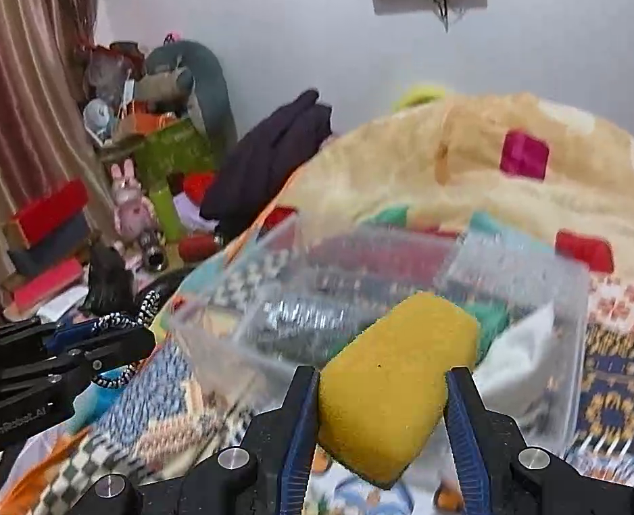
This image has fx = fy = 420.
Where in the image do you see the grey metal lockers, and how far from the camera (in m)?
I don't see any grey metal lockers in this image.

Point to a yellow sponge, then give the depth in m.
(397, 379), 0.111 m

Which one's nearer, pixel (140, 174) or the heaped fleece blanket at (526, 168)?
The heaped fleece blanket at (526, 168)

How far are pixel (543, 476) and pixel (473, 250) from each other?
0.261 m

